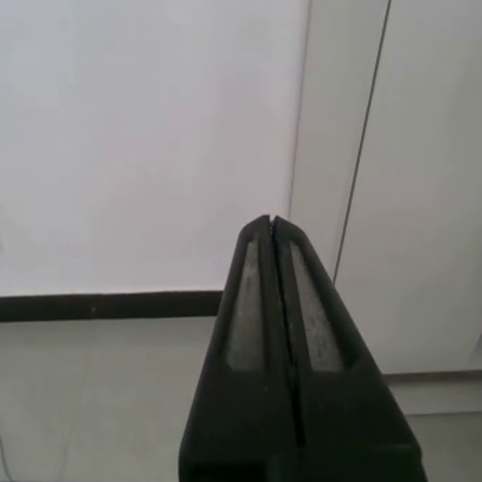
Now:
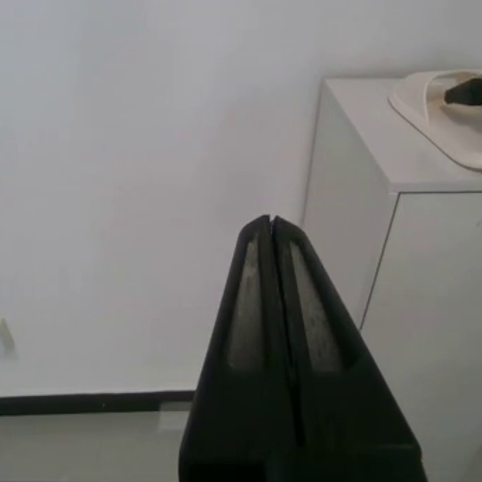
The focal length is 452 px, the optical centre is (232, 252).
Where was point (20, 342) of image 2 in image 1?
[3, 226]
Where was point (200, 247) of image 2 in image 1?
[192, 104]
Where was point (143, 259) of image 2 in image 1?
[132, 118]
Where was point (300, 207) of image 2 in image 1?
[297, 52]
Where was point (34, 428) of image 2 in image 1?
[20, 335]
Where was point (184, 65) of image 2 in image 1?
out of view
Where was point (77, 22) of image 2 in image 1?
out of view
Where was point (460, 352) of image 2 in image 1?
[476, 141]
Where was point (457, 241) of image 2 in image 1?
out of view
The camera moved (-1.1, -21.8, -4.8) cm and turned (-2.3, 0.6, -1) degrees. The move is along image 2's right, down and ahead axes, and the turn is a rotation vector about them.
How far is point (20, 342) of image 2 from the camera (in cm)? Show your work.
Same point in image 1: (3, 226)
Lens distortion: small
With the camera's turn undone = (3, 226) rotated by (2.3, -0.6, 1) degrees = (-3, 203)
Disparity in y = 203 - 342 = -139 px
Pixels from centre = 203 - 252 = -49 px
Depth = (focal length * move down - pixels from centre * move ahead) / disparity = (452 * (-21.8) - (-49) * (-4.8)) / (-139) = (-9853.6 - 235.2) / (-139) = -10088.8 / (-139) = 72.6 cm
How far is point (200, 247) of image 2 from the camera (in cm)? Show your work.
Same point in image 1: (192, 104)
Lens distortion: small
With the camera's turn undone = (192, 104) rotated by (2.3, -0.6, 1) degrees = (189, 83)
Disparity in y = 83 - 247 = -164 px
Pixels from centre = 83 - 252 = -169 px
Depth = (focal length * move down - pixels from centre * move ahead) / disparity = (452 * (-21.8) - (-169) * (-4.8)) / (-164) = (-9853.6 - 811.2) / (-164) = -10664.8 / (-164) = 65.0 cm
